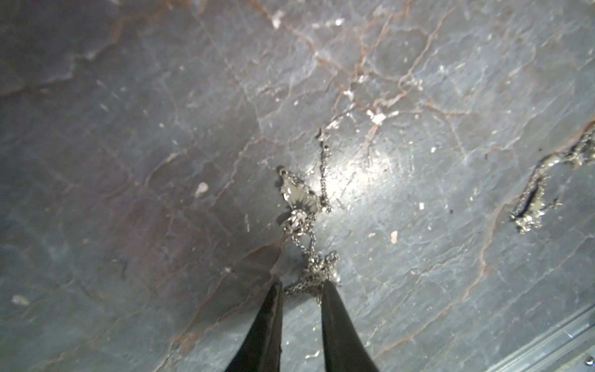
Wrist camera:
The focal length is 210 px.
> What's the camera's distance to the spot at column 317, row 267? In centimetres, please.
9.7
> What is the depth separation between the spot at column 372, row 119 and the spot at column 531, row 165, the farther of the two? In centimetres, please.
2.8
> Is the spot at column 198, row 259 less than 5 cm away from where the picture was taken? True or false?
False.
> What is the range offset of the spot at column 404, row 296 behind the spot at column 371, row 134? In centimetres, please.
3.3
